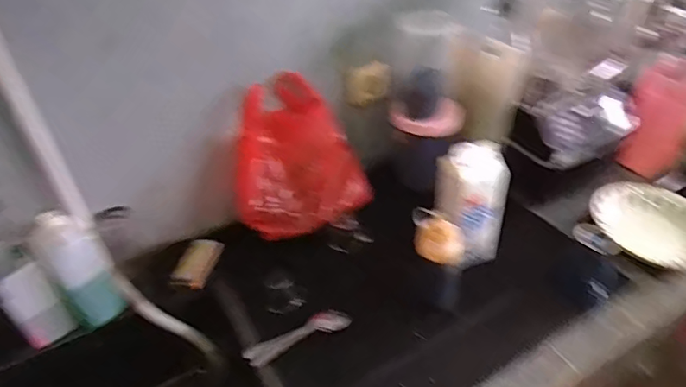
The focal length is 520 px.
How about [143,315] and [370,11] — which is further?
[370,11]

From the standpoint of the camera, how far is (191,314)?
3.294 feet

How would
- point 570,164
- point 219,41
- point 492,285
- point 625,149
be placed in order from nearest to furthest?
point 219,41
point 492,285
point 570,164
point 625,149

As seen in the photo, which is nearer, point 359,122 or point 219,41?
point 219,41

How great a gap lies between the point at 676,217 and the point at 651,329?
261 millimetres

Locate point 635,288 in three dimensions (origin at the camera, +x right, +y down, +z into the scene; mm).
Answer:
(512, 167, 904)

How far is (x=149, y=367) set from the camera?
1.012m

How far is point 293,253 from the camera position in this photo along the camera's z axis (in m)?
1.034

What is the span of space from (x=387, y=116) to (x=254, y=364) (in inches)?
23.15

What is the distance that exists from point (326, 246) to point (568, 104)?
0.564m

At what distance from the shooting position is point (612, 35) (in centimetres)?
98.9

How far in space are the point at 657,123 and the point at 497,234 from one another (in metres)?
0.491

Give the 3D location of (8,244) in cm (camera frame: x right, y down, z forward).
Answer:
(-54.7, 8.4, 83.9)

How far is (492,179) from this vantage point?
2.842 feet

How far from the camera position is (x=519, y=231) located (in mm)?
1048

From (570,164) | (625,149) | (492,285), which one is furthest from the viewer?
(625,149)

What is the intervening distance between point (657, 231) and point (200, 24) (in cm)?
87.7

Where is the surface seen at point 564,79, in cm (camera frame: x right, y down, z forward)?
(43.4, -22.4, 101.2)

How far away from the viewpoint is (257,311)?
1.045 meters

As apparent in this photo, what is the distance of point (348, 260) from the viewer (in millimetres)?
1071

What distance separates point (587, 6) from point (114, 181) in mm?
998

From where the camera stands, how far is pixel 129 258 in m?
0.969

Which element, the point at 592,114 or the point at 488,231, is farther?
the point at 592,114
